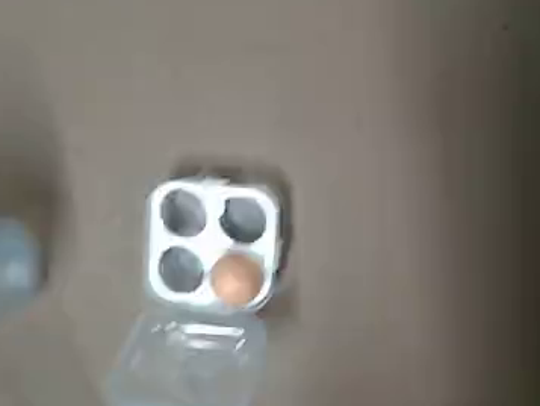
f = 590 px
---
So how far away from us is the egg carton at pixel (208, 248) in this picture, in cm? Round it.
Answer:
Approximately 47cm.
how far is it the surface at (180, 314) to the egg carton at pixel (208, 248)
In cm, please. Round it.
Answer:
Approximately 7cm.
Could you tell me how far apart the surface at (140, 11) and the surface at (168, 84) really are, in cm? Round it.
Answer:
Approximately 6cm.
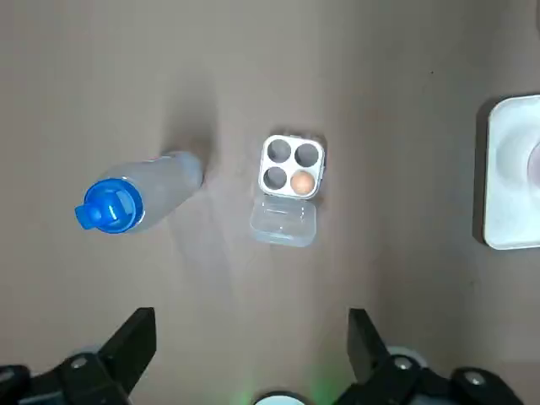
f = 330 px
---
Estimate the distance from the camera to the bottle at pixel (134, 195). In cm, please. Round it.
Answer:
Approximately 37cm.
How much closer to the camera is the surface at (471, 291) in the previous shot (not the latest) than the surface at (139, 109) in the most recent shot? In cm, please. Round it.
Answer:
10cm.
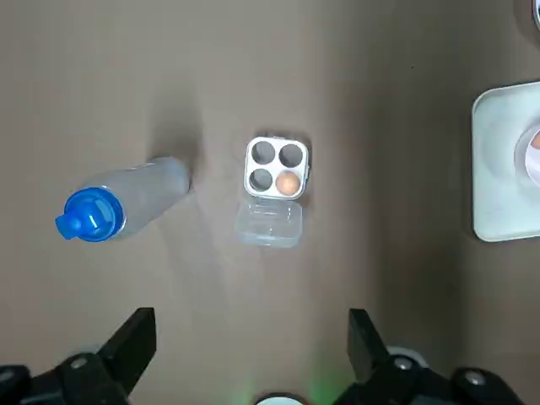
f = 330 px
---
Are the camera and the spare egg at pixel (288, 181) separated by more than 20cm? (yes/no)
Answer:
Yes.
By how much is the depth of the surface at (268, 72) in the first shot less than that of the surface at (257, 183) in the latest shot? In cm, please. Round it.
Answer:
11cm.
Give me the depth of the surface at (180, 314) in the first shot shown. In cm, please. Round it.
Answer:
Approximately 51cm.
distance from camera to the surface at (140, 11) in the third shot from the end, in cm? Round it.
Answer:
Approximately 48cm.
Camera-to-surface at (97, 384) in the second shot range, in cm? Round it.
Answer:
Approximately 8cm.
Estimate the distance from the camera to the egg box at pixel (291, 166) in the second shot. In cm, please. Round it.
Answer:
Approximately 56cm.
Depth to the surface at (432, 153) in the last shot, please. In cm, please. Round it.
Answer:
Approximately 57cm.
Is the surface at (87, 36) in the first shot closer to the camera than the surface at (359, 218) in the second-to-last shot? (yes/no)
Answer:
Yes.
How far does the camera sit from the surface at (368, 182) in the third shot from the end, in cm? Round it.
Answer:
Approximately 48cm.
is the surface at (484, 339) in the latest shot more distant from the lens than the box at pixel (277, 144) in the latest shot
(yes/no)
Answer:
Yes.
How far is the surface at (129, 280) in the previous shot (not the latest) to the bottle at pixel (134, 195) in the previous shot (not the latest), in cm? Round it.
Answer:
Approximately 36cm.
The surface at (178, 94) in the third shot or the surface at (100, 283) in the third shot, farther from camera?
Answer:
The surface at (100, 283) in the third shot.
